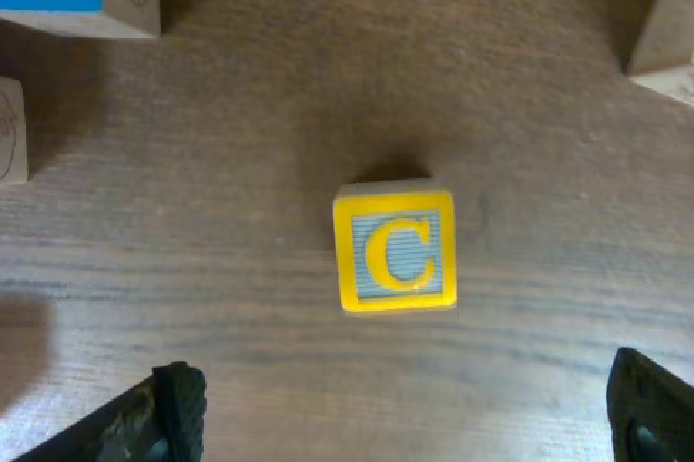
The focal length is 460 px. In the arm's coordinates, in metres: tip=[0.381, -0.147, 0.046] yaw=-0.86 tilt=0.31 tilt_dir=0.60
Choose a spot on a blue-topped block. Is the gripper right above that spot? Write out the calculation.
Blue-topped block: pixel (91, 0)
Where the gripper would land: (382, 301)
Error right in the image ≈ -0.066 m
Error up in the image ≈ 0.081 m
Image right, in the arm's axes = (cos(yaw), sin(yaw)) = (cos(-0.86), sin(-0.86)) = (0.652, -0.758)
Image up, in the arm's axes = (-sin(yaw), cos(yaw)) = (0.758, 0.652)
Move = error right × image right + error up × image up = -0.066 × (0.652, -0.758) + 0.081 × (0.758, 0.652) = (0.018, 0.103) m
Target = tip + move = (0.381, -0.147) + (0.018, 0.103) = (0.399, -0.044) m
Distance to move = √(0.018² + 0.103²) = 0.105 m
Lined up (within 0.02 m)? 0.105 ≥ 0.02, so no
